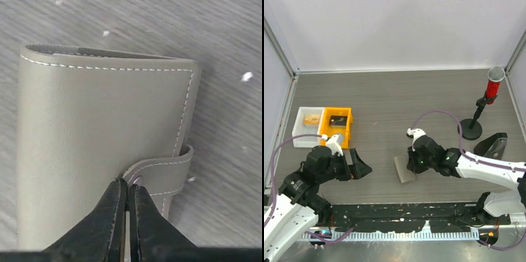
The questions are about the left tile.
| distance from camera to the strap seen at <169, 171> | 15.8 cm |
| distance the strap seen at <169, 171> to pixel <8, 9> | 14.4 cm |
| pixel <115, 117> depth from viewpoint | 14.1 cm |
